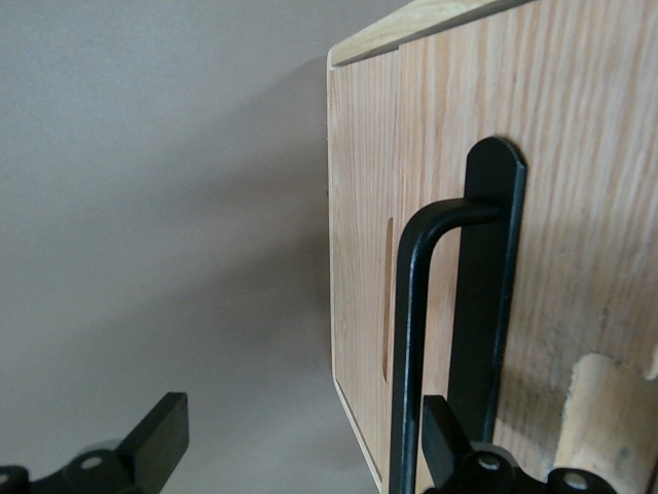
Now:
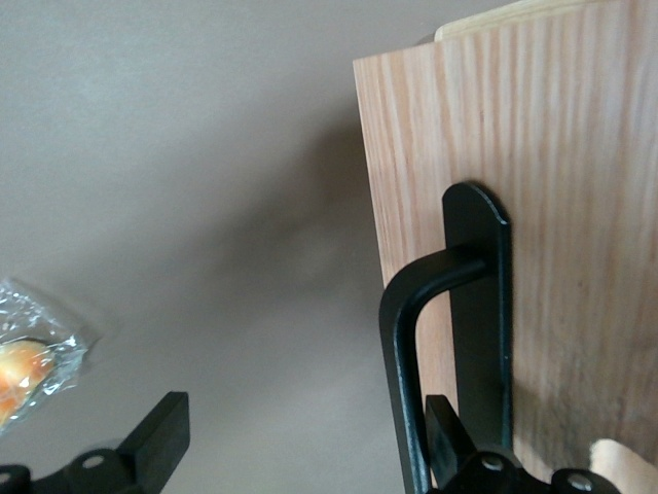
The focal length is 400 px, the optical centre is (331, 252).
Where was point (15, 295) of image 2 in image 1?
out of view
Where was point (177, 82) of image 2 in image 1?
[25, 59]
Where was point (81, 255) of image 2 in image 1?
out of view
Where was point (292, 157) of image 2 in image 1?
[155, 158]
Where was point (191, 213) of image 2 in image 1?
[34, 197]
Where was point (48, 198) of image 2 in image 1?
out of view
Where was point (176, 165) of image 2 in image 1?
[19, 144]
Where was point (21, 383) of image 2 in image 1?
out of view
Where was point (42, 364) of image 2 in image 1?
out of view
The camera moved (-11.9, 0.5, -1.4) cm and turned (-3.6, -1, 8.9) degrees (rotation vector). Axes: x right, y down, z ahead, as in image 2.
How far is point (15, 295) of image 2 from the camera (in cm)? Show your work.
Same point in image 1: out of view, so can't triangulate
Depth ≈ 30.3 cm
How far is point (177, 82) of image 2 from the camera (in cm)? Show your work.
Same point in image 1: (25, 59)
Lens distortion: small
With the camera's turn undone = (25, 59) rotated by (3.6, 1, -8.9) degrees = (-1, 81)
Shift in x = -1 − 177 = -178 px
Pixels from centre = -1 − 331 = -332 px
Depth = (focal length × move right − pixels from centre × move ahead) ÷ shift = (400 × (-11.9) − (-332) × (-1.4)) ÷ (-178) = (-4760 − 464.8) ÷ (-178) = -5224.8 ÷ (-178) = 29.4 cm
